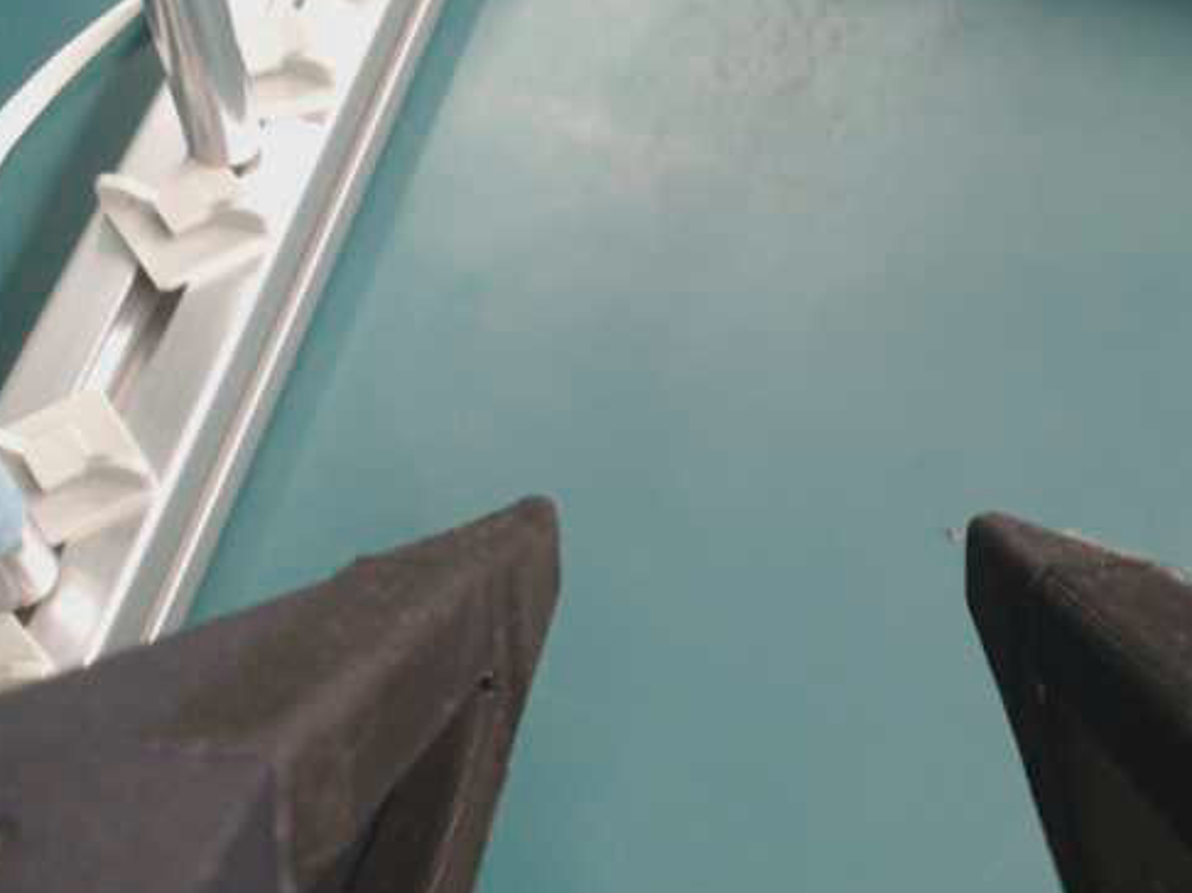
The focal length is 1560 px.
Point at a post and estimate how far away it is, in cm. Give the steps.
Pixel: (192, 28)
Endpoints: (155, 39), (231, 18)
Apparent span = sqrt((231 - 155)**2 + (39 - 18)**2) = 79 px
Physical span ~ 1.1 cm
Depth = focal length * physical span / apparent span = 1560 * 1.1 / 79 = 21.7 cm
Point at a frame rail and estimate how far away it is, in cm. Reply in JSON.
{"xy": [261, 317], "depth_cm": 24.8}
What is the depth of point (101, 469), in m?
0.221
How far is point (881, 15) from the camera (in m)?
0.326
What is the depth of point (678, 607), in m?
0.262
